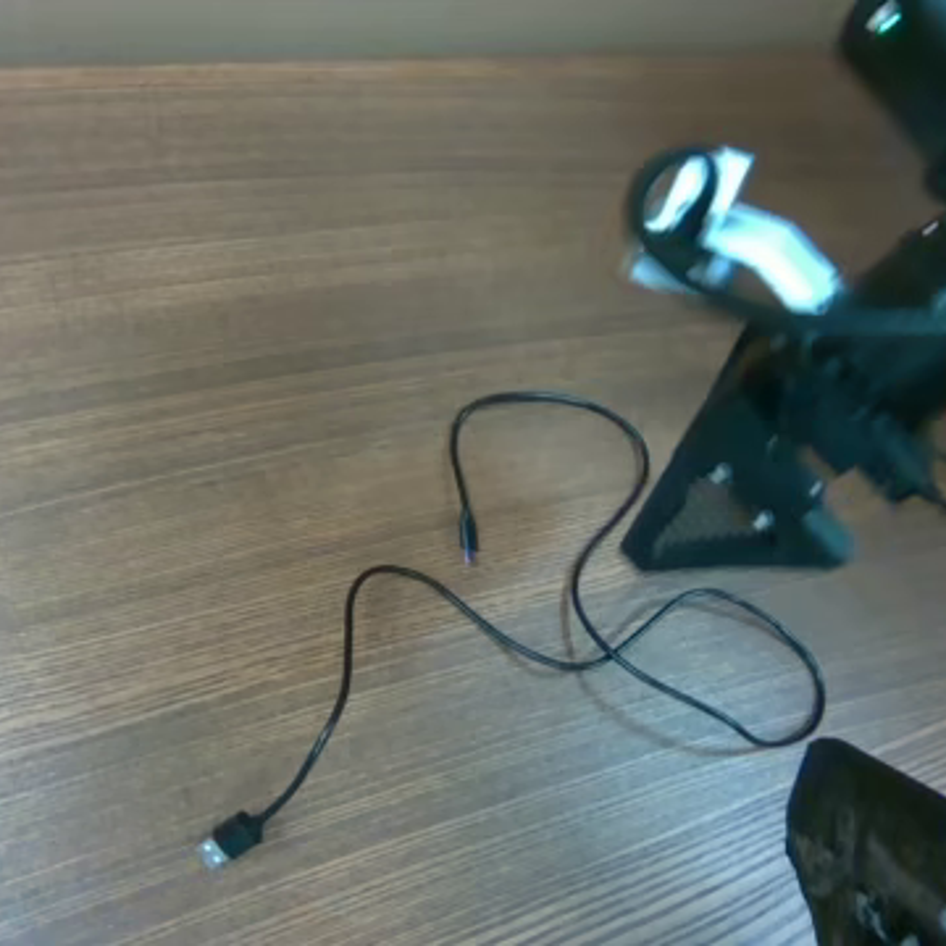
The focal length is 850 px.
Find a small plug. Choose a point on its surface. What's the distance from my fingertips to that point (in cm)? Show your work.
Where the fingertips would meet: at (384, 776), depth: about 9.5 cm
Small plug: at (237, 836), depth: about 35.0 cm
Forward = object depth - fingertip depth = 35.0 - 9.5 = 25.5 cm
Right of the fingertips: about -6.3 cm
Down from the fingertips: about 11.5 cm
Total distance = sqrt(forward^2 + right^2 + down^2) = sqrt(25.5^2 + (-6.3)^2 + 11.5^2) = 28.7 cm
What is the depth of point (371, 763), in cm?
38.3
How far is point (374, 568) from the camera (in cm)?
42.2
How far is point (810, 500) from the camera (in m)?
0.269
